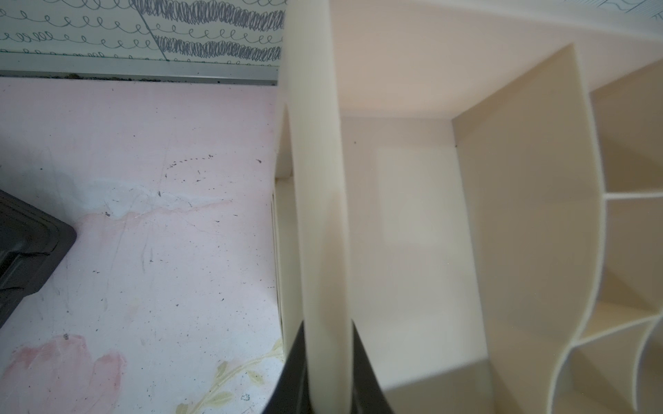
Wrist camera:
- How far apart are the surface at (239, 57) and the surface at (112, 132) in real space, point to point?
- 18.7 cm
- Say which is nearer to the lens: the surface at (427, 157) or the surface at (267, 318).
- the surface at (427, 157)
- At what distance from the camera does the surface at (112, 132) appear?
- 28.4 cm
- quick q: the surface at (85, 311) farther from cam than the surface at (454, 166)?
- yes
- Which is at a greater distance from the camera, the surface at (74, 357) or the surface at (239, 57)?
- the surface at (239, 57)
